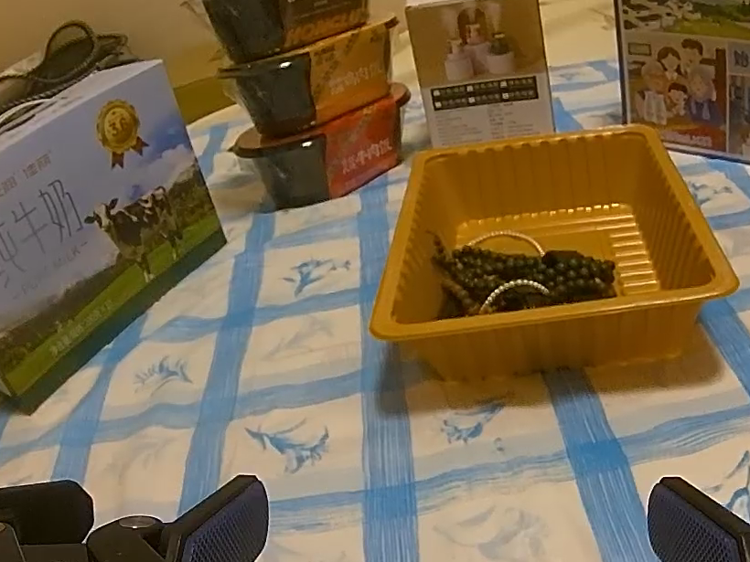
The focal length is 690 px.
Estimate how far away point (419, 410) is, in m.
0.419
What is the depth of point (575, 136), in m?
0.579
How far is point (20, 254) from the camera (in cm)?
46.6
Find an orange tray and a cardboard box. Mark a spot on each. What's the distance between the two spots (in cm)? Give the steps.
Orange tray: at (605, 195), depth ~ 59.0 cm
Cardboard box: at (477, 42), depth ~ 64.4 cm
Offset in the image plane ~ 20.0 cm
Depth offset = 64.4 - 59.0 = 5.4 cm
Straight-line distance = sqrt(offset in the image plane**2 + depth offset**2) = sqrt(20.0**2 + 5.4**2) = 20.7 cm
